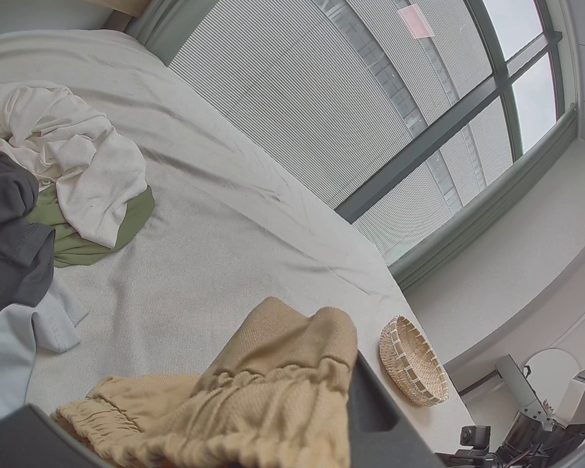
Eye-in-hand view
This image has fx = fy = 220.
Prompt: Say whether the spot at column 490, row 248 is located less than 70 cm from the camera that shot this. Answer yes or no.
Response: No

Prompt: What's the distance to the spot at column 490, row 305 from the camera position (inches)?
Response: Roughly 50.4 in

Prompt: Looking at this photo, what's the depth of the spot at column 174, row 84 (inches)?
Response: Roughly 27.6 in

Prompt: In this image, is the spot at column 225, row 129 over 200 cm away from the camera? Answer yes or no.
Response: No

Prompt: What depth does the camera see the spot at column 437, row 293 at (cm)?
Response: Roughly 165.8 cm

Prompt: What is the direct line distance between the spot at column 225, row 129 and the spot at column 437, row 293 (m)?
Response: Roughly 1.994 m

